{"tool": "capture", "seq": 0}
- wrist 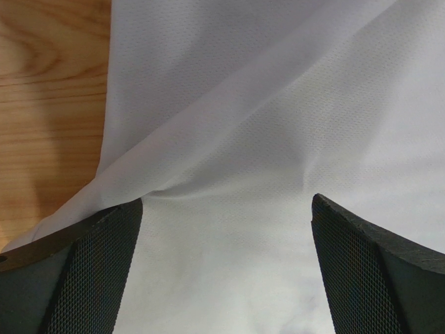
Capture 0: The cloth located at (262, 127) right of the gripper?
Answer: yes
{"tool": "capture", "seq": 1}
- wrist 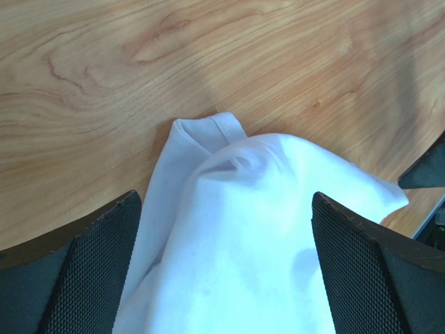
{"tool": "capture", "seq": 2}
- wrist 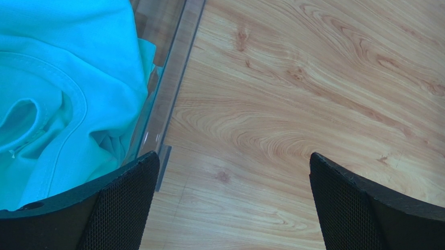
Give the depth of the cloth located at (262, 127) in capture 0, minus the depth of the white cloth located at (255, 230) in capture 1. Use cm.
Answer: -9.2 centimetres
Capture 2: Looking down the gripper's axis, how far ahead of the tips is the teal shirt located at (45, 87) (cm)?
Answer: around 7.2 centimetres
